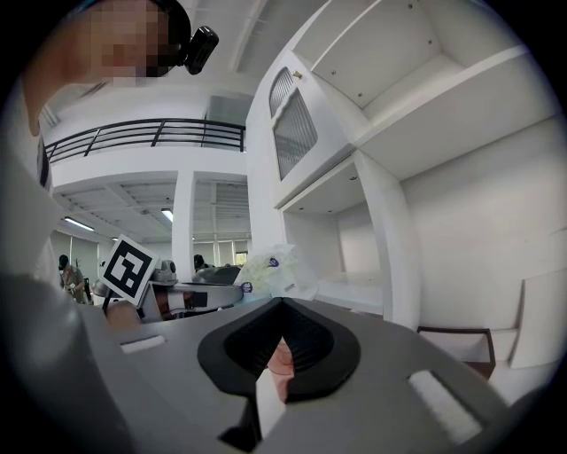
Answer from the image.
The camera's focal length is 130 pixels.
What depth does the camera see point <314, 160> at (metres)? Format: JSON
=> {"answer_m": 0.250}
What depth does the camera see point <208, 167> at (metres)? Format: JSON
=> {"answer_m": 1.641}
What depth does the camera see the pack near <270, 269> at (metres)? Format: JSON
=> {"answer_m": 0.184}
What depth does the camera see point <182, 191> at (metres)? Format: JSON
=> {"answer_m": 1.428}
What depth does the camera see point <381, 151> at (metres)? Format: JSON
=> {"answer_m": 0.185}
